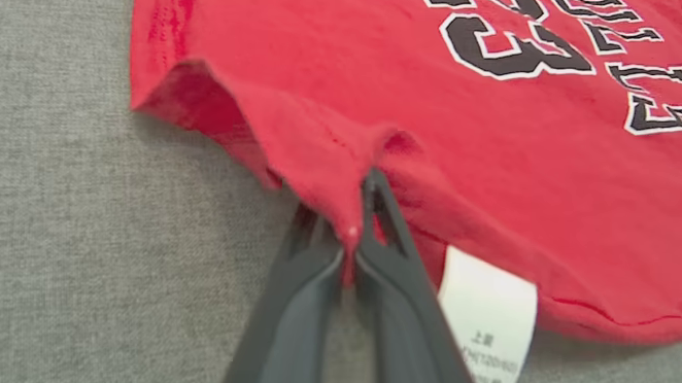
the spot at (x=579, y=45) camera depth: 27.1 cm.
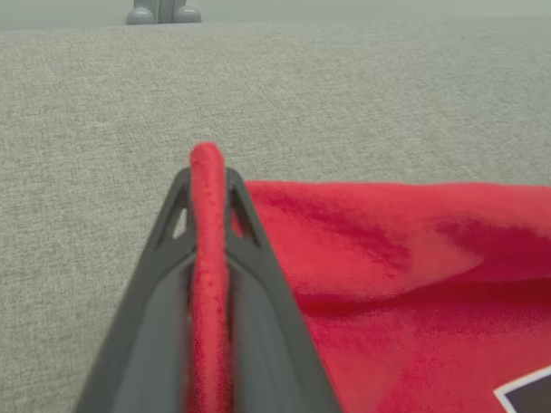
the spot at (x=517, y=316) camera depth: 19.5 cm.
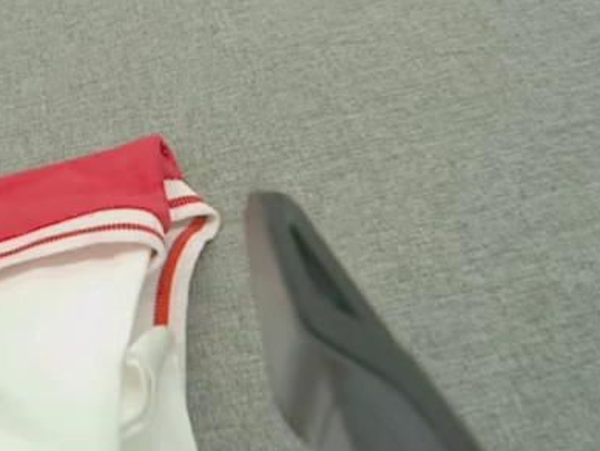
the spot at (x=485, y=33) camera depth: 26.7 cm.
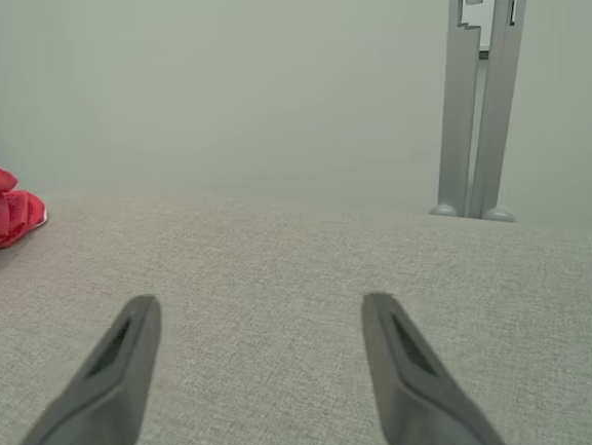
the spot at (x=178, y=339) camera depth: 29.6 cm.
